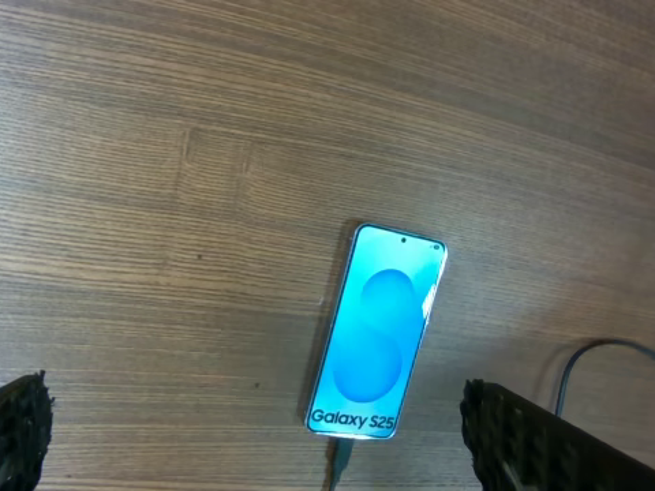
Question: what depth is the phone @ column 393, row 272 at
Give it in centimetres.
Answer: Approximately 29.5 cm

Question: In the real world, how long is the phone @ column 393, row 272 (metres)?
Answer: Approximately 0.147 m

